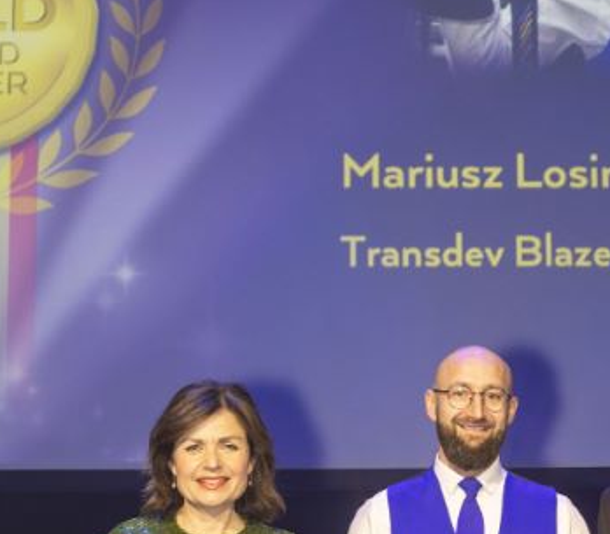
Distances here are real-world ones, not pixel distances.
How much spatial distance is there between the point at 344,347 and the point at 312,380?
0.12 meters

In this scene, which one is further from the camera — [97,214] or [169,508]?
[97,214]

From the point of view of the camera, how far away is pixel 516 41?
3807mm

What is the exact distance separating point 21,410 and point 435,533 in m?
1.56

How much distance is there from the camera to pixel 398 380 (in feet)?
12.3

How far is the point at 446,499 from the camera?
8.62ft

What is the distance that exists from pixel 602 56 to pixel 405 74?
0.55 m

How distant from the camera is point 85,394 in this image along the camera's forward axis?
379 cm

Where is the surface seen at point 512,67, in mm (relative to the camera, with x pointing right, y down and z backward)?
(572, -552, -3810)

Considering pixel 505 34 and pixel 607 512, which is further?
pixel 505 34

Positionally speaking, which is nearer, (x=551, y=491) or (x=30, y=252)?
(x=551, y=491)

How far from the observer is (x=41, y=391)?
379 cm

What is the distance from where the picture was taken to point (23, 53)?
12.9ft

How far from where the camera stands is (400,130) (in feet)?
12.6

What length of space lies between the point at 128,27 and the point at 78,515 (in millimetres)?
1364

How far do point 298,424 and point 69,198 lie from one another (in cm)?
88

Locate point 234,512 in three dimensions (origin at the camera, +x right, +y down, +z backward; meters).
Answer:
(-0.13, 0.46, -2.62)

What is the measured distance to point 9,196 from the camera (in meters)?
3.88

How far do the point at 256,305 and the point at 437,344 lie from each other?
0.50 meters

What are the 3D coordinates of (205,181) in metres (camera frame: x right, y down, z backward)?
(-0.27, -0.23, -3.85)

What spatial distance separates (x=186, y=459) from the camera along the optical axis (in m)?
2.55
